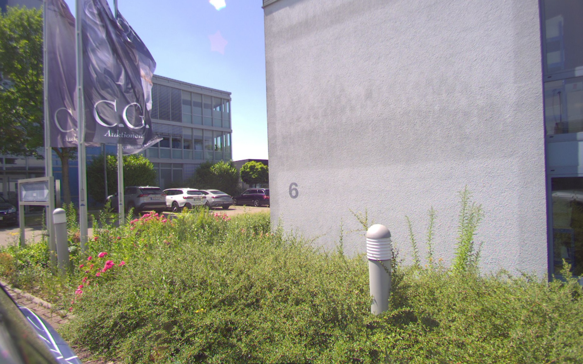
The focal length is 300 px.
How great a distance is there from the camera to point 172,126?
29.2 metres

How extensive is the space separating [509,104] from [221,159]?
30.5 meters

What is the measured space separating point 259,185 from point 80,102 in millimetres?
31085

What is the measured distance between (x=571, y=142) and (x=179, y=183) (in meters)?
25.8

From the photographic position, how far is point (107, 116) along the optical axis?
222 inches

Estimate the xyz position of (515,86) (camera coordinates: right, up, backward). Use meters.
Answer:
(3.76, 1.51, -4.99)

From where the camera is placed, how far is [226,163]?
1324 inches

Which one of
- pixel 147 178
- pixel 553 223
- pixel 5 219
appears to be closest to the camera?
pixel 553 223

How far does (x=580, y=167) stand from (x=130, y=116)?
7.64 metres

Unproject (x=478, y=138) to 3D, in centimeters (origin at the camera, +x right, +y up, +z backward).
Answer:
(336, 72, -530)

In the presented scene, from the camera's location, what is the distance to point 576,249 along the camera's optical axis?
4.90 m

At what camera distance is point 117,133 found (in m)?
5.74

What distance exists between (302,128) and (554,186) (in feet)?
15.9

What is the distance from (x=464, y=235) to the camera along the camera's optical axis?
17.8ft

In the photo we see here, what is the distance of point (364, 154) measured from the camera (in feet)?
21.4

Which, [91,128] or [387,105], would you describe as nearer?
[91,128]

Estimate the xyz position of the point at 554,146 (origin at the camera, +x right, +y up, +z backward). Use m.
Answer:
(4.26, 0.54, -4.83)

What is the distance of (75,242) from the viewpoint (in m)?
6.62

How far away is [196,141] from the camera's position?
119 ft

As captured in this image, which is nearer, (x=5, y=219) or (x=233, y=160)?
(x=5, y=219)

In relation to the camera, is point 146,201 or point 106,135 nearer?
point 106,135

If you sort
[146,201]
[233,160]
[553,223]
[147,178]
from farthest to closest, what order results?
1. [233,160]
2. [147,178]
3. [146,201]
4. [553,223]

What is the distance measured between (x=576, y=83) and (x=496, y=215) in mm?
2686
